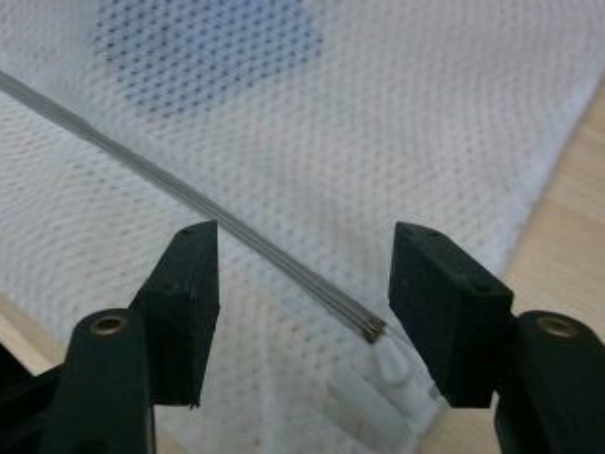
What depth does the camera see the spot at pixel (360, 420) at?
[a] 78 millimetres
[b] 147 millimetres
b
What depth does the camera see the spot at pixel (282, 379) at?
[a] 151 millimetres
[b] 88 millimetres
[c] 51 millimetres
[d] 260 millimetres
a
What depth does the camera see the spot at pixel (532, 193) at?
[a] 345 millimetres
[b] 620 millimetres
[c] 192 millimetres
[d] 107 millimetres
c
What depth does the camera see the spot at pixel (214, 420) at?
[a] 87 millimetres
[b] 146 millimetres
b
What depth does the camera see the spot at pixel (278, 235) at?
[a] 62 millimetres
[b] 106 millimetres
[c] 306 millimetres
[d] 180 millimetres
d
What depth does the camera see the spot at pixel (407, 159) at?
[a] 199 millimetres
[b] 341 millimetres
a
